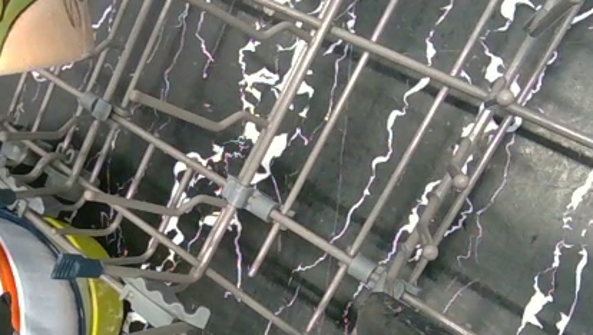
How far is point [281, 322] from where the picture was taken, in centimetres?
33.5cm
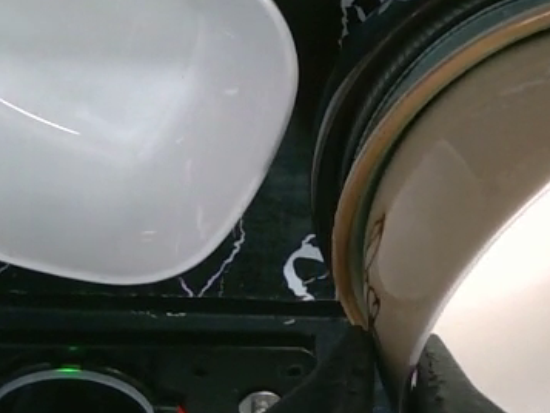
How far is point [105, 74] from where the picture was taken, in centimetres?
21.4cm
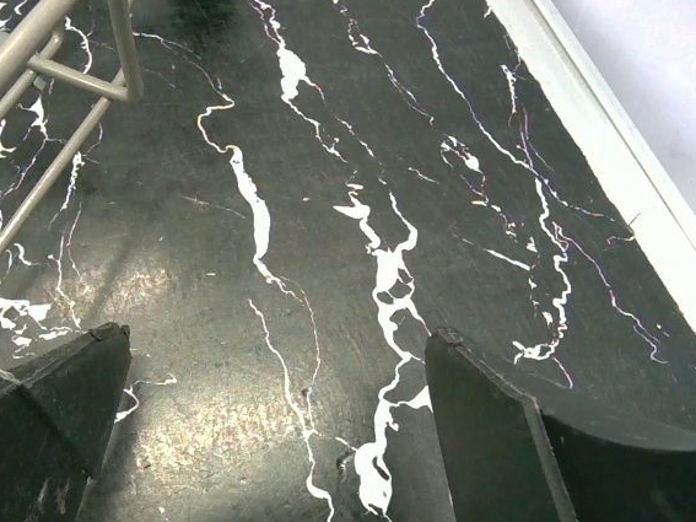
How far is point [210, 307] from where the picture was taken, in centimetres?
17.6cm
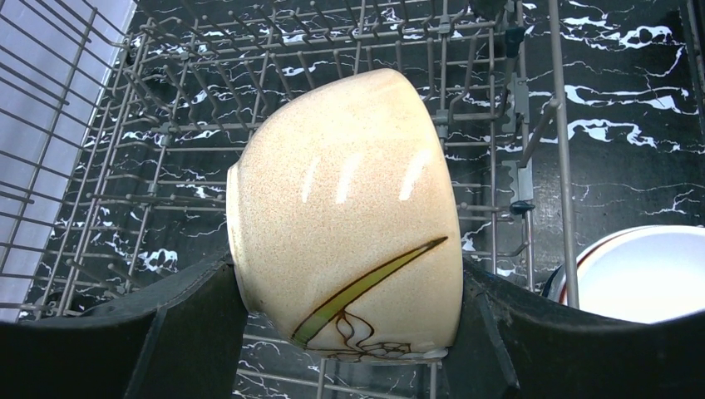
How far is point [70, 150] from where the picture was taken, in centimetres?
48.8cm
